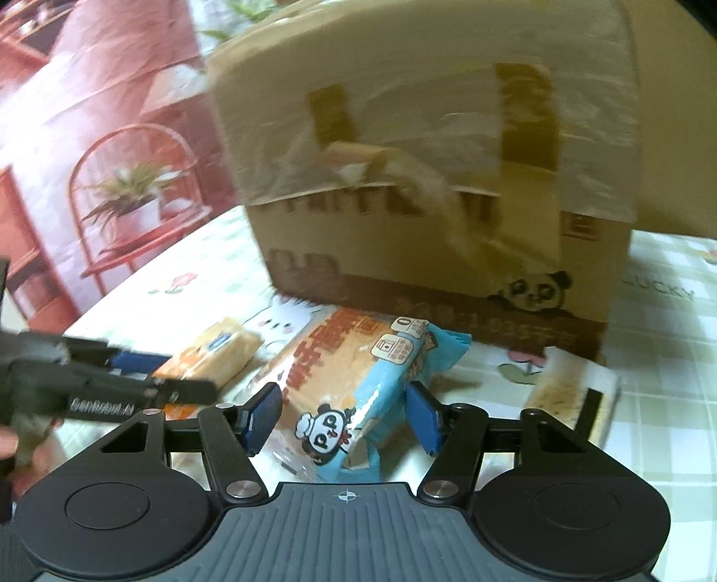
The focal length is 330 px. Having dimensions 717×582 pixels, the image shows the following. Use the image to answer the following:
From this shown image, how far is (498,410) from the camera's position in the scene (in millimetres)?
177

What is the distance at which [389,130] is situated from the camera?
0.167 meters

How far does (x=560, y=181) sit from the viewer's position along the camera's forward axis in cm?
13.2

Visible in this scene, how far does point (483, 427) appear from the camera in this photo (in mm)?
80

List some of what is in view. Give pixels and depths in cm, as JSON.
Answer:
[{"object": "orange bar", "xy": [215, 353], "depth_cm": 22.5}, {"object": "pale snack pack", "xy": [569, 394], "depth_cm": 15.0}]

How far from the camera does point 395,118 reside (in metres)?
0.160

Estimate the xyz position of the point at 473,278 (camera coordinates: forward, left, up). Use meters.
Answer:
(0.199, -0.081, 0.022)

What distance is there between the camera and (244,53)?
17.6 cm

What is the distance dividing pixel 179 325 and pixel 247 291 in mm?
86

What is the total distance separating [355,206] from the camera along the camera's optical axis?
0.216 m

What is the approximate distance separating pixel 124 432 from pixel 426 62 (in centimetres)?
19.6

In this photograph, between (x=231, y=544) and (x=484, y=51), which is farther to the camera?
(x=484, y=51)

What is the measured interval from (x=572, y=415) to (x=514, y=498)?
0.128 meters

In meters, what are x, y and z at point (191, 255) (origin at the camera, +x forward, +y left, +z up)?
(0.497, 0.248, 0.093)

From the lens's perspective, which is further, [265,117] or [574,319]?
[265,117]

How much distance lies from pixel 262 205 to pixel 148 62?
905mm

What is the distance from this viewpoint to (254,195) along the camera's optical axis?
262mm

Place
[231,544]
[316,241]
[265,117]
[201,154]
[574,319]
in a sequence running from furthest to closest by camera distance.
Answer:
[201,154]
[316,241]
[265,117]
[574,319]
[231,544]
